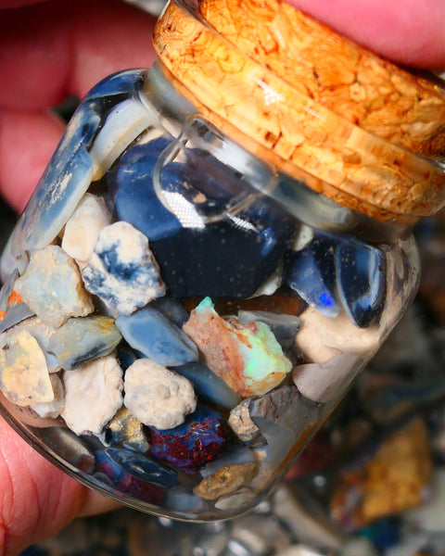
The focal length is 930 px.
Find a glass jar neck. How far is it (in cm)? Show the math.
Location: (257, 164)
Edges: (146, 90), (392, 240)
Size in the image = √((392 − 146)² + (240 − 90)²) = 288 px
Physical size ≈ 3.6 cm
Distance from the camera = focal length × physical size ÷ size in the image = 930 × 3.6 ÷ 288 = 11.6 cm
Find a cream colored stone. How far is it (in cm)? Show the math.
Location: (92, 395)
Edges: (76, 434), (109, 355)
Size in the image = √((109 − 76)² + (434 − 355)²) = 86 px
Physical size ≈ 1.1 cm
Distance from the camera = focal length × physical size ÷ size in the image = 930 × 1.1 ÷ 86 = 11.9 cm
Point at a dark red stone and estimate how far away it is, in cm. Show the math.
Location: (190, 441)
Edges: (151, 455), (223, 427)
Size in the image = √((223 − 151)² + (455 − 427)²) = 77 px
Physical size ≈ 1.0 cm
Distance from the camera = focal length × physical size ÷ size in the image = 930 × 1.0 ÷ 77 = 12.1 cm
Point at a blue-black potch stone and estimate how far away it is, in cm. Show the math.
Location: (188, 229)
Edges: (118, 164), (268, 277)
Size in the image = √((268 − 118)² + (277 − 164)²) = 188 px
Physical size ≈ 2.3 cm
Distance from the camera = focal length × physical size ÷ size in the image = 930 × 2.3 ÷ 188 = 11.4 cm
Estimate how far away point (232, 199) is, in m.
0.116
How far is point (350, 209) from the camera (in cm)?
11.6
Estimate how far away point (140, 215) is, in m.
0.115
